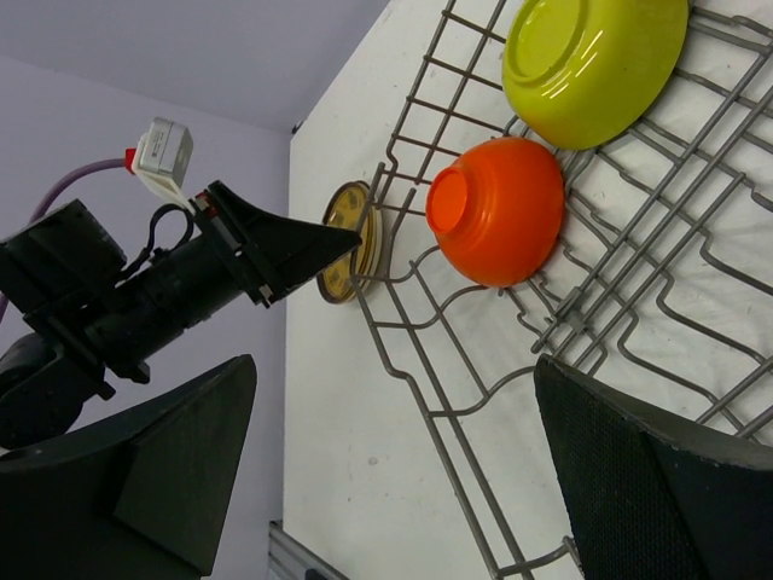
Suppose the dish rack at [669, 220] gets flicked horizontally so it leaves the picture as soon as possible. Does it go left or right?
right

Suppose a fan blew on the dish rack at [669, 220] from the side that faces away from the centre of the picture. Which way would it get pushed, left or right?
left

